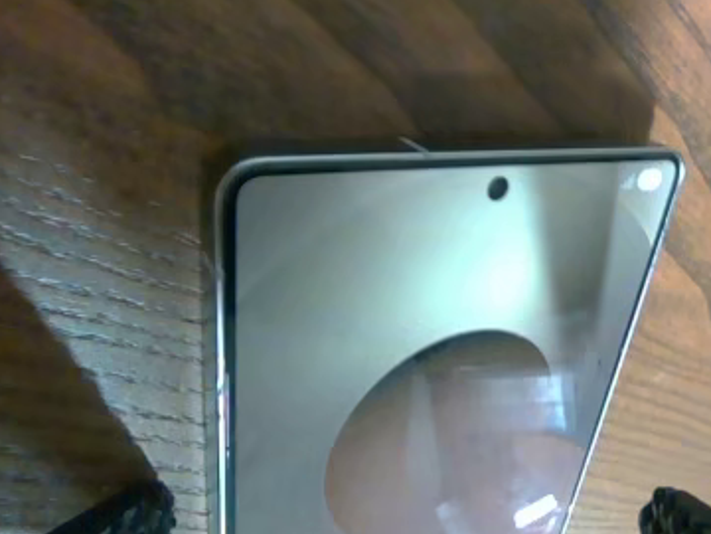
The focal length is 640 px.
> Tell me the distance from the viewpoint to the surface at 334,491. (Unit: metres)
about 0.10 metres
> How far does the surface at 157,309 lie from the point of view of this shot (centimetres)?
about 8 centimetres
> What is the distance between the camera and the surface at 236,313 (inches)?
about 3 inches
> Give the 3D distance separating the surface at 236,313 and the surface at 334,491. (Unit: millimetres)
about 39 millimetres
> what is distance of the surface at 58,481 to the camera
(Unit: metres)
about 0.09 metres
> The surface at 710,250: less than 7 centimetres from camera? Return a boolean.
false
